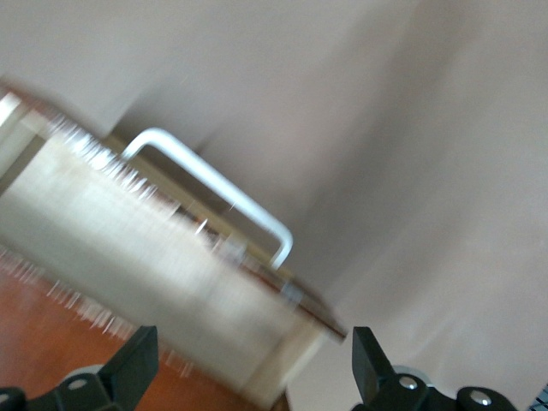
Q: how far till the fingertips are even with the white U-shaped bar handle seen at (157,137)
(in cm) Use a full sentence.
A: The forward offset of the white U-shaped bar handle seen at (157,137) from the gripper's fingertips along the gripper's pointing direction is 13.2cm.
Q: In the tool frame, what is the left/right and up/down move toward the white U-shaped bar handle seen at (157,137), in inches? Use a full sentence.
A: To center the white U-shaped bar handle seen at (157,137) on the tool axis, the gripper moves 3.7in left and 4.5in up.
